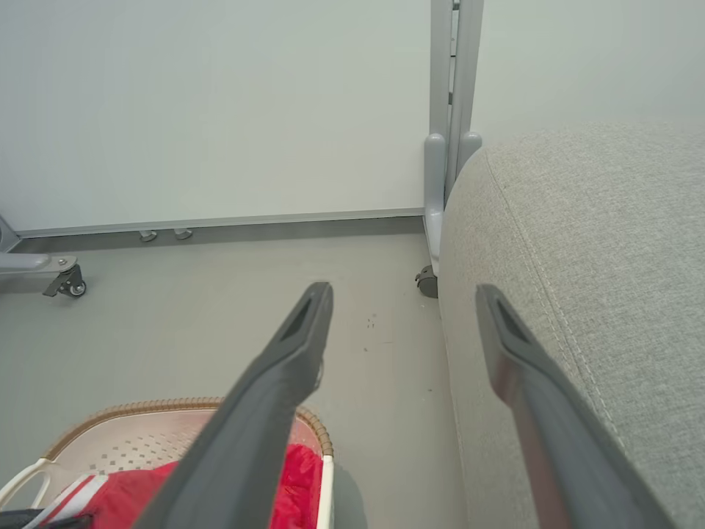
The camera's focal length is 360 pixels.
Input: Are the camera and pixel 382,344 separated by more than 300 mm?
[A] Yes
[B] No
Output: A
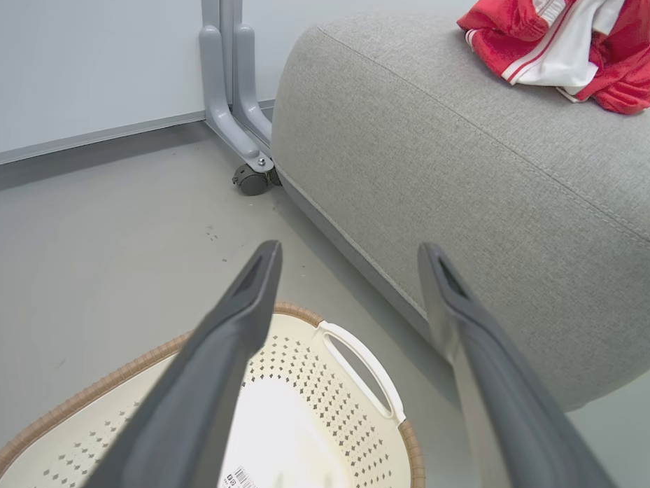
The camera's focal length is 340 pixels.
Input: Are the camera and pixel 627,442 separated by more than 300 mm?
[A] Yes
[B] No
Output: A
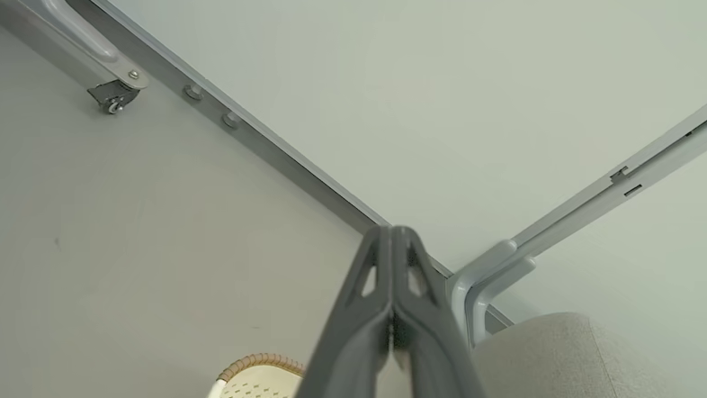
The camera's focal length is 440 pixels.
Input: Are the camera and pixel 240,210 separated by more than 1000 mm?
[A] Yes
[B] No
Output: B
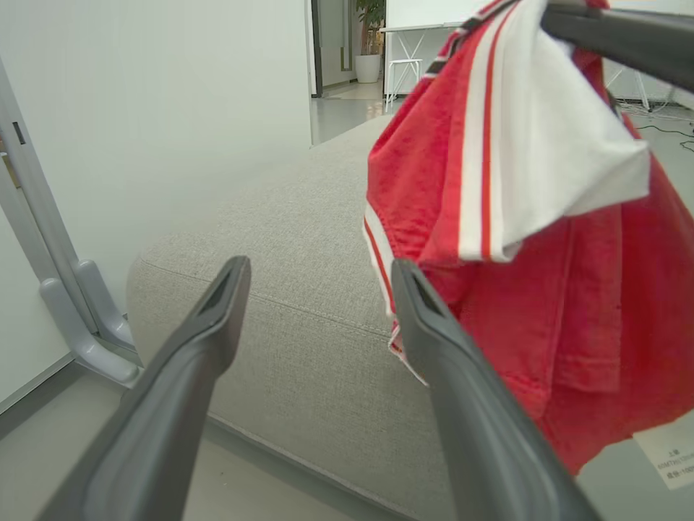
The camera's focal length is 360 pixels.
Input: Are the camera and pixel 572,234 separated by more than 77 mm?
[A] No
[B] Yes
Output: B
